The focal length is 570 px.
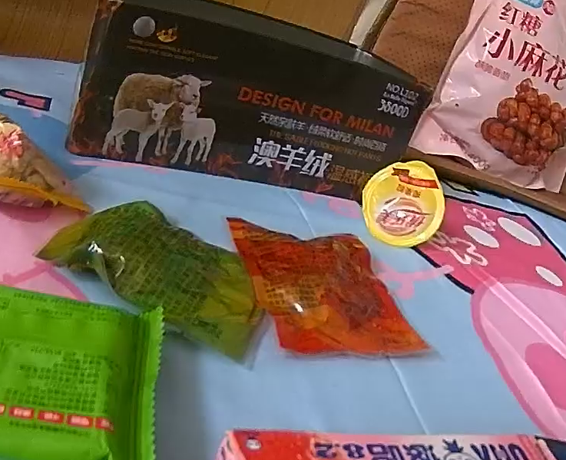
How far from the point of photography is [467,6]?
20.75 inches

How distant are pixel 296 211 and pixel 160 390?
0.527ft

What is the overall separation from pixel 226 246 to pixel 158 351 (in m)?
0.100

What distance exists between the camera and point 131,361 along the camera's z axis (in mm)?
155

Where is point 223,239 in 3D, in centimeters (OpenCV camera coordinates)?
(-2.7, 0.4, 26.1)

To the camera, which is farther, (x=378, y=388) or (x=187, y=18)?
(x=187, y=18)

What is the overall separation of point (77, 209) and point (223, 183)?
0.306 feet

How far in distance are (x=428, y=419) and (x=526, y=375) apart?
0.256 ft

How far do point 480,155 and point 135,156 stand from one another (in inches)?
14.09

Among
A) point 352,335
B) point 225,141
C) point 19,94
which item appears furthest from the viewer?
point 19,94

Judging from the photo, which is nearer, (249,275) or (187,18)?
(249,275)

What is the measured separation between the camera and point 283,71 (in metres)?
0.299

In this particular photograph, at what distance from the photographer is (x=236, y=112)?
0.995ft

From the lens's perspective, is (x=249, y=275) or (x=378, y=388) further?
(x=249, y=275)

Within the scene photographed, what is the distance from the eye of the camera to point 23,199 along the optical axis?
0.219m

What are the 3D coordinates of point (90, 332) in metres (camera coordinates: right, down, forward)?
(-0.055, 0.027, 0.154)

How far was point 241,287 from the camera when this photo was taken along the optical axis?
225mm

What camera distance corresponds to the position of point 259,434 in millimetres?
139

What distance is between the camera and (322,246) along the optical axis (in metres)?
0.259

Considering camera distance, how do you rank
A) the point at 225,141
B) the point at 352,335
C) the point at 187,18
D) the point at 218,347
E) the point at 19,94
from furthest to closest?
1. the point at 19,94
2. the point at 225,141
3. the point at 187,18
4. the point at 352,335
5. the point at 218,347

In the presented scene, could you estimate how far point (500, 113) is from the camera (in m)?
0.508

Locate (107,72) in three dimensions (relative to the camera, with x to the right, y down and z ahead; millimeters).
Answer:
(-89, -81, 271)

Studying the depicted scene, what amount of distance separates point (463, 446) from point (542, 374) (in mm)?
118
